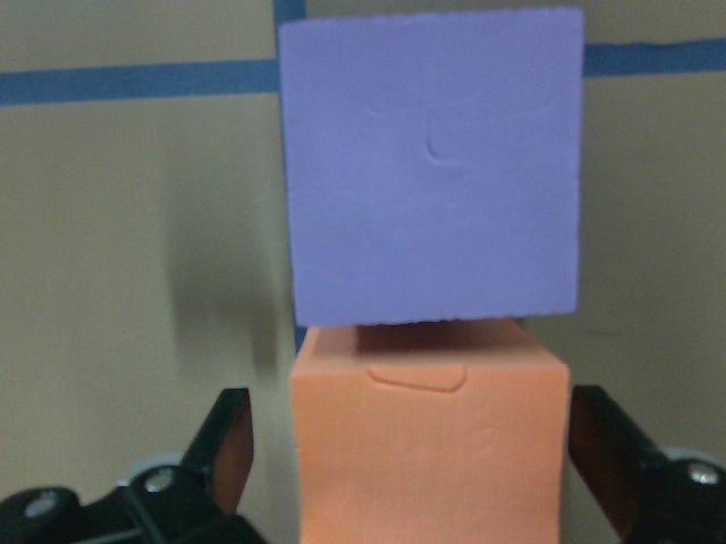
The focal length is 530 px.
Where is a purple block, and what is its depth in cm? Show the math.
Position in the image: (432, 125)
Edges: (287, 174), (578, 160)
Apparent size = sqrt((578 - 287)^2 + (174 - 160)^2) = 291 px
Real size ≈ 5.7 cm
Depth = focal length * real size / apparent size = 530 * 5.7 / 291 = 10.4 cm
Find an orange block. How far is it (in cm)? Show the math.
Position in the image: (429, 424)
Edges: (295, 431), (564, 431)
Apparent size = 564 - 295 = 269 px
Real size ≈ 5.7 cm
Depth = focal length * real size / apparent size = 530 * 5.7 / 269 = 11.2 cm
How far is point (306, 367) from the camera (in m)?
0.11
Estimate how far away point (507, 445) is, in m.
0.11
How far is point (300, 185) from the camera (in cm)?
10.5
